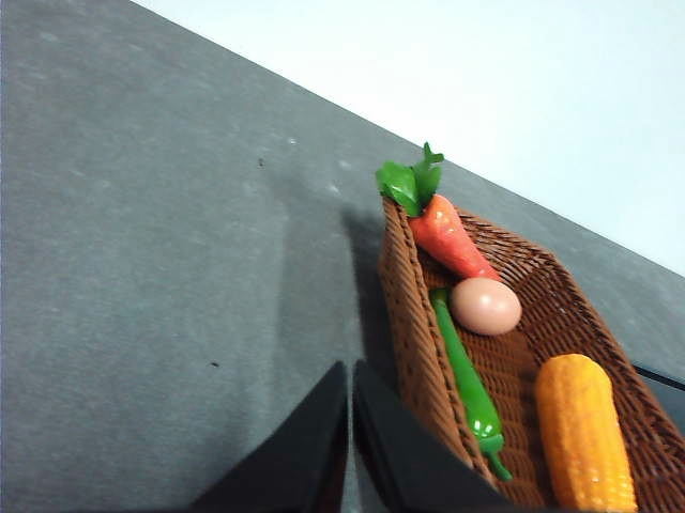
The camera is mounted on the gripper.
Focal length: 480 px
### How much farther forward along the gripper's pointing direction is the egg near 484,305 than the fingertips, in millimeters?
228 mm from the fingertips.

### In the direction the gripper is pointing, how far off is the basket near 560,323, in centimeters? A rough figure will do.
Approx. 27 cm.

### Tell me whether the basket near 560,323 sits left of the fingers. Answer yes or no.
No

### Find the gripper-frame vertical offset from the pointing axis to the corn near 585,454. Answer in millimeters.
The up/down offset of the corn near 585,454 from the tool axis, in gripper coordinates, is 127 mm down.

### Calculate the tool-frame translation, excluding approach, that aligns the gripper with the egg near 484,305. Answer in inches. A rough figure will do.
To center the egg near 484,305 on the tool axis, the gripper moves 4 in to the right and 4 in down.

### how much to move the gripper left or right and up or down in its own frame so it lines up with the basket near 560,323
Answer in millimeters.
Go 178 mm to the right and 128 mm down.

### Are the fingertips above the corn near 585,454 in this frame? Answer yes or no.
Yes.

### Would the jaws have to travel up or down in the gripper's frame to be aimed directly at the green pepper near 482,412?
You'd move down.

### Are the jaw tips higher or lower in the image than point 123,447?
In the image, the jaw tips appear higher than point 123,447.

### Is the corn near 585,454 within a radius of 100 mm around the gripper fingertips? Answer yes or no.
No

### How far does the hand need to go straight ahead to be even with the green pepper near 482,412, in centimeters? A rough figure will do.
Close to 11 cm.

